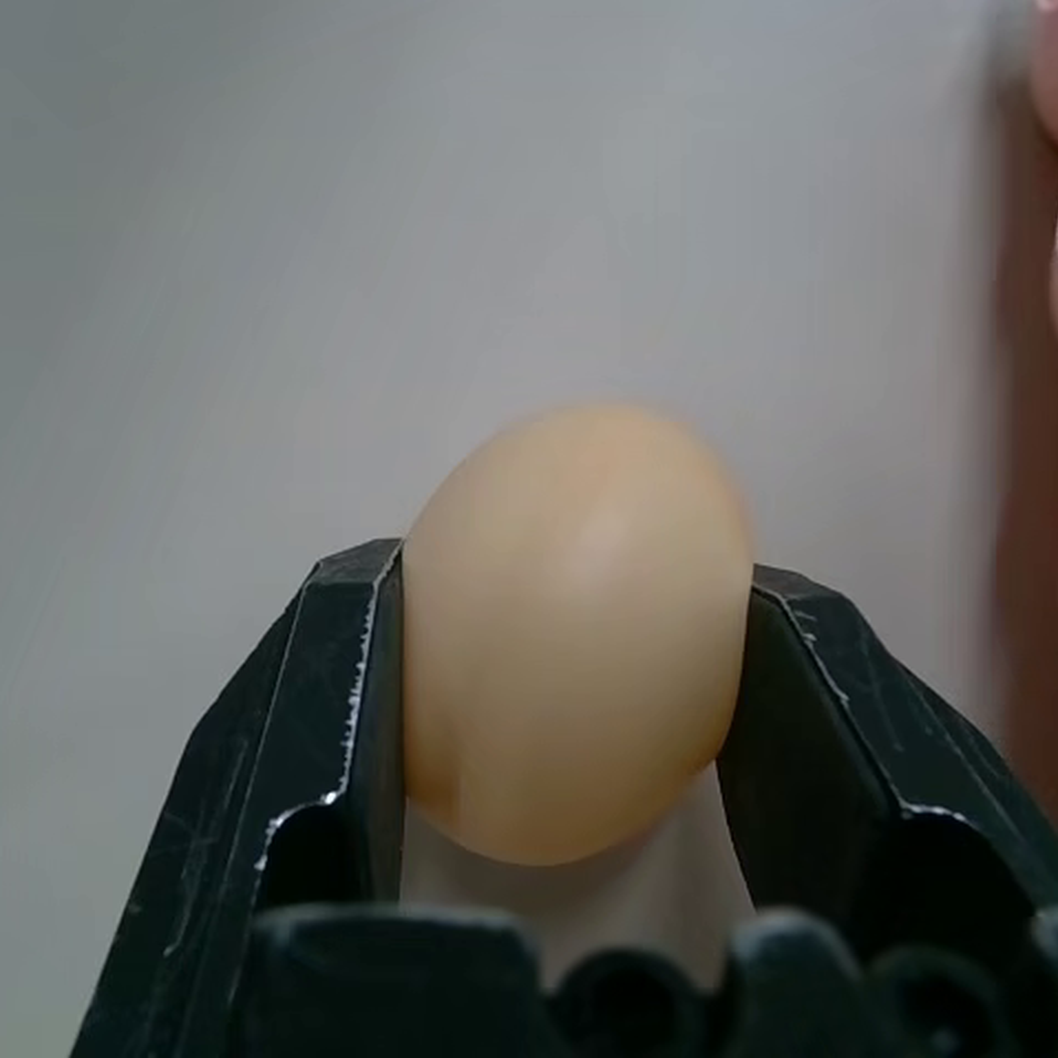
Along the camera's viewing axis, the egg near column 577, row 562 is 3 inches out.
